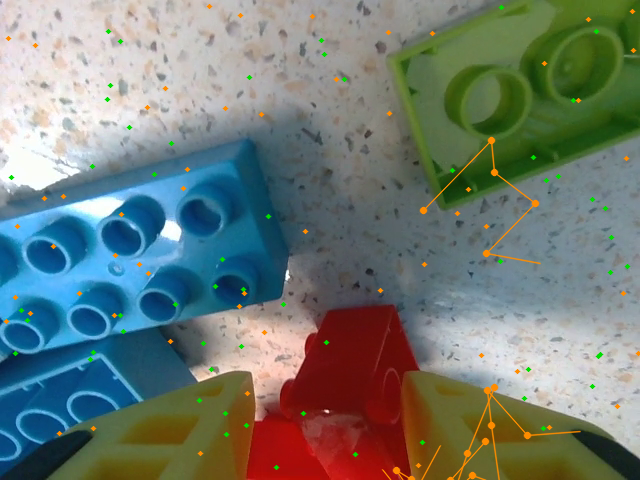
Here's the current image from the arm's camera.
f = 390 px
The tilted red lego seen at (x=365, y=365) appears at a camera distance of eighty-three millimetres.
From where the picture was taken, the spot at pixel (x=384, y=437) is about eighty-one millimetres away.
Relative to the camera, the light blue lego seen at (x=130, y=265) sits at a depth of eighty-one millimetres.
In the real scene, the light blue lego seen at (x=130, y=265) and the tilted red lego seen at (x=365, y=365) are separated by fifty-four millimetres, point to point.
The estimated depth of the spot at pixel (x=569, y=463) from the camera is fifty-five millimetres.
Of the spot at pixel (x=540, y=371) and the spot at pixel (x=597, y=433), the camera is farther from the spot at pixel (x=540, y=371).
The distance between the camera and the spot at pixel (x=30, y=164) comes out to ninety-one millimetres.
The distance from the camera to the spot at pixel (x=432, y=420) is sixty-nine millimetres.
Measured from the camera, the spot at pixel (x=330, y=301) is one hundred eight millimetres away.
